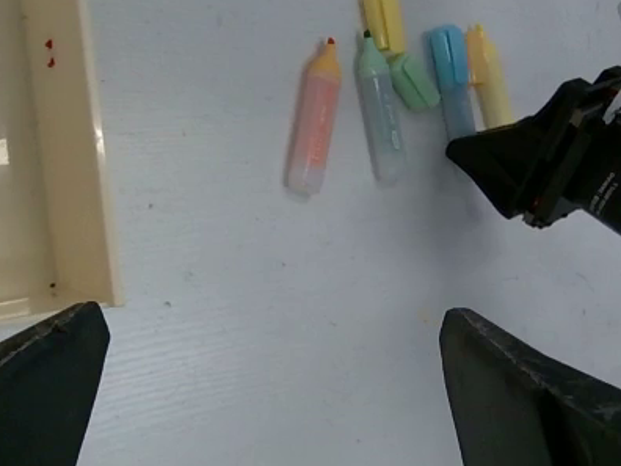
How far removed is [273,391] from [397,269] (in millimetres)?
131

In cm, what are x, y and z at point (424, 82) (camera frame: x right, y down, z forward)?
(8.1, -10.8, 44.7)

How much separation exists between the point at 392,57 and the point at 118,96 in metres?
0.202

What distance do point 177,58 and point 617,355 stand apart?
0.543 meters

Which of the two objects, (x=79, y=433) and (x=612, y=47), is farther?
(x=612, y=47)

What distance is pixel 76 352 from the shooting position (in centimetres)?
13.1

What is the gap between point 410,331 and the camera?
45.8 cm

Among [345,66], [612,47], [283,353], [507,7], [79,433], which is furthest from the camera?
[612,47]

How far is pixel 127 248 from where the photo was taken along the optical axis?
328mm

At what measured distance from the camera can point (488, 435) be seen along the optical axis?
11.3 cm

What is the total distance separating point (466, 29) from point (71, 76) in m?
0.346

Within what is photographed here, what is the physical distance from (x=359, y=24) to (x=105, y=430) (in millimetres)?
307

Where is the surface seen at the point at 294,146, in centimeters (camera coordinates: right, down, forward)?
(-1.1, -5.5, 39.4)

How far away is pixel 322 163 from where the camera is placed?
1.297 ft

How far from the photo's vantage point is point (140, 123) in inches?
13.11

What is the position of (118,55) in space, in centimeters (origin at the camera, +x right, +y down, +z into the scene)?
(-10.2, -9.4, 32.6)

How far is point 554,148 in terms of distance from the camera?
1.259ft

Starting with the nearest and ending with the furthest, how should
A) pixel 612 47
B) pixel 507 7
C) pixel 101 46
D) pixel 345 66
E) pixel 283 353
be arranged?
pixel 101 46 → pixel 283 353 → pixel 345 66 → pixel 507 7 → pixel 612 47

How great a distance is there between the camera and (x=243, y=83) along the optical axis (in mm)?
373

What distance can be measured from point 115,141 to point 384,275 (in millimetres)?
211

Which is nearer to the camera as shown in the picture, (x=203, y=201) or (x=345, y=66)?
(x=203, y=201)

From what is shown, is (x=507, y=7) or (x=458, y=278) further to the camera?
(x=507, y=7)

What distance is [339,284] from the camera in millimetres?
417
